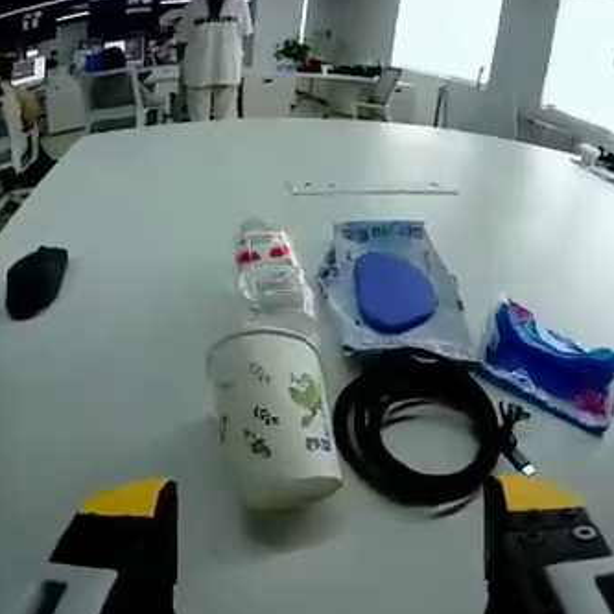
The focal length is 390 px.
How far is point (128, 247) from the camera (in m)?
0.39
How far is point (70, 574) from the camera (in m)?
0.05
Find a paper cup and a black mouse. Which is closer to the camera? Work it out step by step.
Paper cup: pixel (266, 377), depth ≈ 18.6 cm
Black mouse: pixel (35, 277), depth ≈ 28.4 cm
Depths: 18.6 < 28.4
Closer: paper cup
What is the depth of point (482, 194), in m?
0.66
